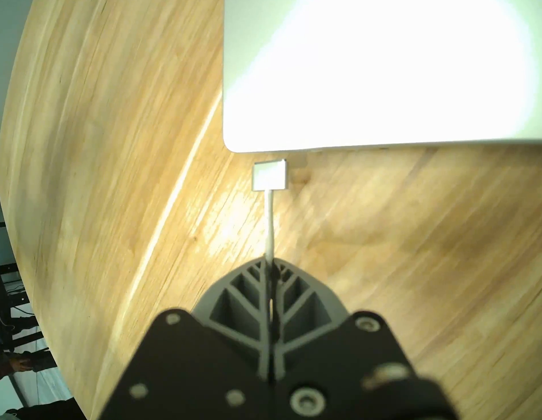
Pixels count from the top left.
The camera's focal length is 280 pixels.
The vector from the surface at (523,162) to the surface at (376,345) has a length of 8.6 cm.
The surface at (55,12) lies at roughly 28.2 cm from the camera.
Measured in 3D, the distance from the surface at (437,309) to the surface at (55,12) is 48.9 cm.
The image puts the surface at (404,165) at a depth of 10.9 cm.
The image puts the surface at (523,162) at a depth of 8.8 cm.
The camera sees the surface at (437,309) at a depth of 10.8 cm.
Comparing the surface at (105,284) and the surface at (440,79), the smaller distance from the camera belongs to the surface at (440,79).
